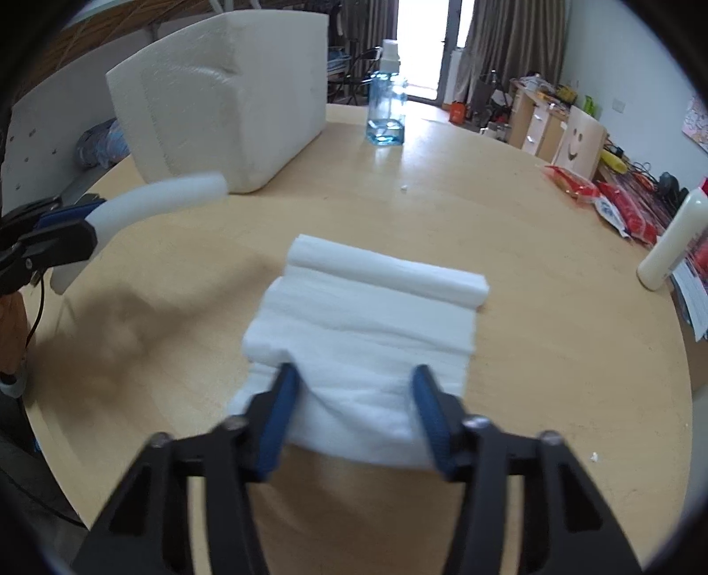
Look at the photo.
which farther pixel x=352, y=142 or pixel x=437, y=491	pixel x=352, y=142
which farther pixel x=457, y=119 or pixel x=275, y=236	pixel x=457, y=119
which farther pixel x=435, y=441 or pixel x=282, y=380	pixel x=282, y=380
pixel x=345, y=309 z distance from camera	143 mm
